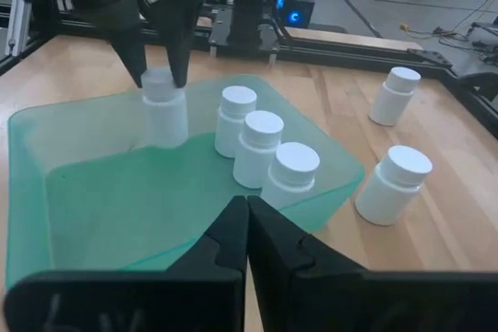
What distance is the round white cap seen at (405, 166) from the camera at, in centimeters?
24.8 cm.
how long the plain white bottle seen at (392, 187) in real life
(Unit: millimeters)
76 mm.
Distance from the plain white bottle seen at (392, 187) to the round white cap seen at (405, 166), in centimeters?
2.1 cm.
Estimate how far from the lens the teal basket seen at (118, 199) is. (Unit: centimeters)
28.3 cm.
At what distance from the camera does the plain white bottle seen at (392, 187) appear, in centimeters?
25.8 cm.
